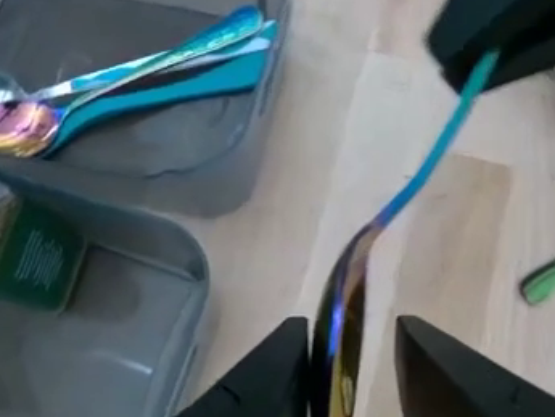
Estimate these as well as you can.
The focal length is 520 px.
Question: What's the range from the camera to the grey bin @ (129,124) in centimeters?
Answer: 29.9 centimetres

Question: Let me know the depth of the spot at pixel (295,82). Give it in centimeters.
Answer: 30.2 centimetres

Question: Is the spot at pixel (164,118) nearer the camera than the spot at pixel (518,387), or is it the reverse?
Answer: the spot at pixel (518,387)

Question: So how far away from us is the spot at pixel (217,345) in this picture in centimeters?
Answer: 26.0 centimetres

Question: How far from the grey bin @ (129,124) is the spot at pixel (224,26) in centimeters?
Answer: 7.6 centimetres

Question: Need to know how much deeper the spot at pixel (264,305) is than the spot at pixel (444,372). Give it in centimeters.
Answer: 19.0 centimetres

